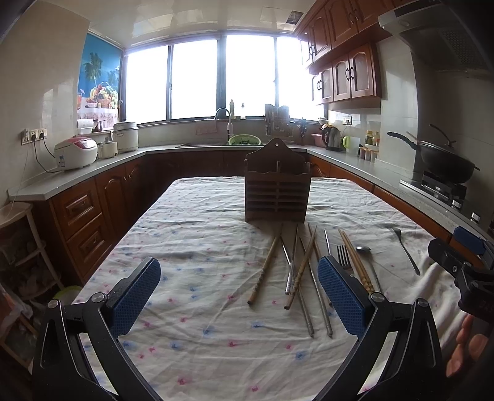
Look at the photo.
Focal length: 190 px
* **the spoon near (364, 250) or the wooden holder box near (277, 173) nearer camera:** spoon
* **the wooden holder box near (277, 173) physical width (m):** 0.14
* **the wooden holder box near (277, 173) → the spoon near (364, 250) length (m):** 0.24
